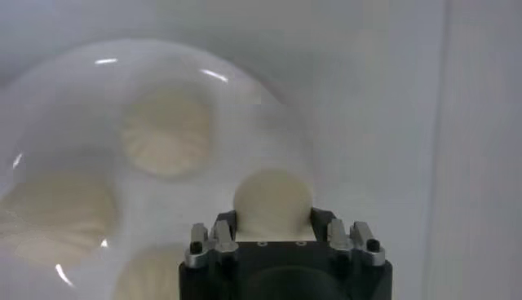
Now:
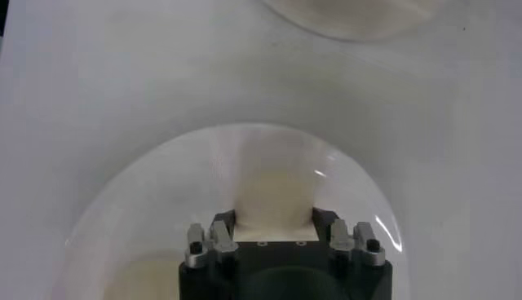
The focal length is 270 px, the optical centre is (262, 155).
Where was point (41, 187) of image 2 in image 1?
out of view
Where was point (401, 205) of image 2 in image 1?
[305, 126]
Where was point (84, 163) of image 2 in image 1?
out of view
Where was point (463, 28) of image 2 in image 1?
out of view
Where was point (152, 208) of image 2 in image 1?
[53, 122]
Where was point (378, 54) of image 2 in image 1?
out of view
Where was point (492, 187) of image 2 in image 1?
[388, 112]
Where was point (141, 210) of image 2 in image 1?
[42, 124]
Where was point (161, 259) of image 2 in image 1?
[67, 172]
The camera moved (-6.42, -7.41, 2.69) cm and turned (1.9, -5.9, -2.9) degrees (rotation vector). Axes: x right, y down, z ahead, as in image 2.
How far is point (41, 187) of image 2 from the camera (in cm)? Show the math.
Match in image 1: out of view, so can't triangulate
Depth by eye ≈ 21.5 cm
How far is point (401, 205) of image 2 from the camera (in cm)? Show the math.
Match in image 1: (305, 126)
Lens distortion: small
Corrected for the turn = (305, 126) rotated by (-1.9, 5.9, 2.9) degrees = (335, 137)
Parallax in y = 137 - 205 = -68 px
Pixels from centre = 137 - 155 = -18 px
Depth = (focal length * move down - pixels from centre * move ahead) / parallax = (270 * (-7.41) - (-18) * 2.69) / (-68) = (-2000.7 - (-48.42)) / (-68) = -1952.28 / (-68) = 28.7 cm
